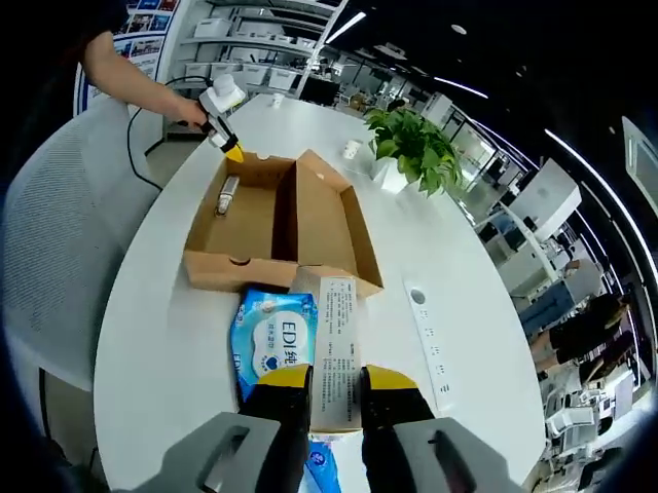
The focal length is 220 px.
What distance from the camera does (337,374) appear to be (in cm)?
10.7

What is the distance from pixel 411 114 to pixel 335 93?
246.6 centimetres

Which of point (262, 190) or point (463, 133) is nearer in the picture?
point (262, 190)

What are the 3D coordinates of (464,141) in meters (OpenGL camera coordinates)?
(3.532, 3.428, -4.533)

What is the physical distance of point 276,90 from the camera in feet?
5.136

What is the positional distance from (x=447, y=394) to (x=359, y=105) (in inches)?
234.93

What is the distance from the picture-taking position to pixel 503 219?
2896mm

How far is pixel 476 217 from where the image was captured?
11.783 ft

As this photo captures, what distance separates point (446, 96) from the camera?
419.3cm

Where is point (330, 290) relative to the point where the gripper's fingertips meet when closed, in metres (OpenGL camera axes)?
(-0.015, 0.037, -0.027)

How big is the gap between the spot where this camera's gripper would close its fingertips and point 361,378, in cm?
2.5

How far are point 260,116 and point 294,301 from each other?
0.936 metres

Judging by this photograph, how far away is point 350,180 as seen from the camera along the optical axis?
0.664m

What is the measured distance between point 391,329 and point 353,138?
100.4 centimetres

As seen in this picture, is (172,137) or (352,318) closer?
(352,318)

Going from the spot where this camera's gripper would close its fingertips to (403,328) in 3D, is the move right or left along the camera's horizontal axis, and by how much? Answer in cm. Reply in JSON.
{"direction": "right", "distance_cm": 11.8}

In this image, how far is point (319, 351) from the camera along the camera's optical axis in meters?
0.117

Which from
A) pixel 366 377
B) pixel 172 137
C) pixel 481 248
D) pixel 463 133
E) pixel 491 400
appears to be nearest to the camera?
pixel 366 377

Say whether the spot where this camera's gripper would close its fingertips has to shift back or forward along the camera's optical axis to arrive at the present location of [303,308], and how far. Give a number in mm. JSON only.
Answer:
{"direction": "forward", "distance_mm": 175}

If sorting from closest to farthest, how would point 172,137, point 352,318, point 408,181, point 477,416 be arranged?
point 352,318, point 477,416, point 408,181, point 172,137

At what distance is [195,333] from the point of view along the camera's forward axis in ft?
0.806

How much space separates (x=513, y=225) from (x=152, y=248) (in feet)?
14.259

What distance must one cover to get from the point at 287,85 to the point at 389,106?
4.278m

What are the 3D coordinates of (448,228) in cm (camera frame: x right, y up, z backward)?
(44.2, 14.4, -76.8)

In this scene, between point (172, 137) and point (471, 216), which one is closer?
point (172, 137)

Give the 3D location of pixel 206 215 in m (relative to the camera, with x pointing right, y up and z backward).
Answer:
(-0.215, 0.082, -0.306)

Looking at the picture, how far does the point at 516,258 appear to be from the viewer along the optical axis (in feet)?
7.350
